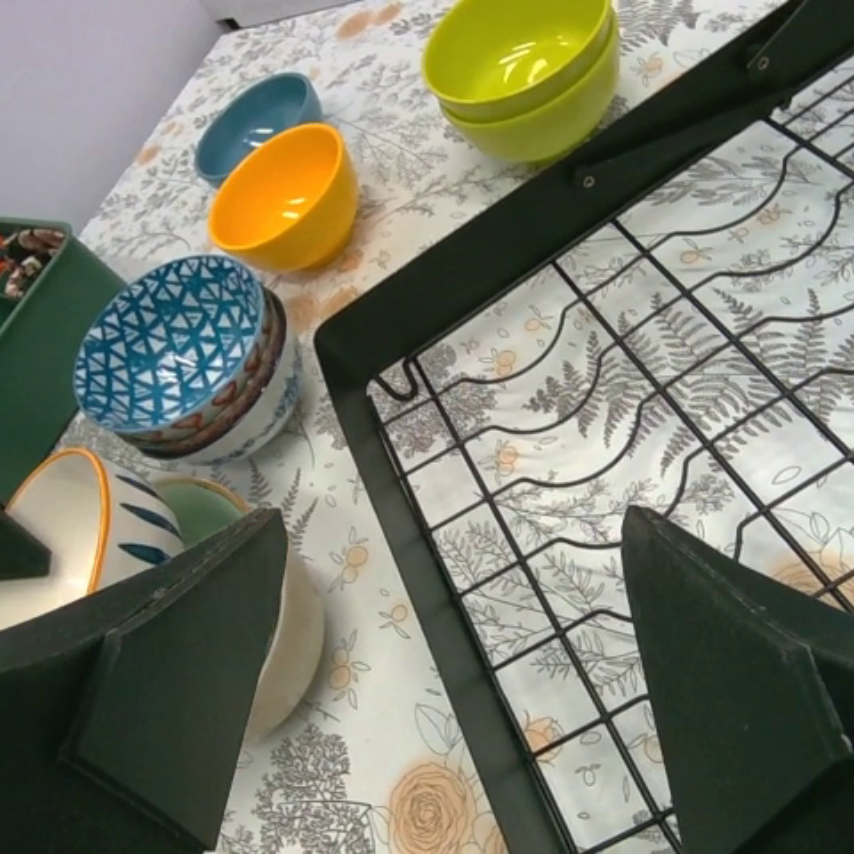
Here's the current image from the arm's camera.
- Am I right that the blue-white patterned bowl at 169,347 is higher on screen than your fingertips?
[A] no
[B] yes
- [B]
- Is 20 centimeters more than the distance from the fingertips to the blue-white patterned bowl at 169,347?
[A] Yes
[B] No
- [B]
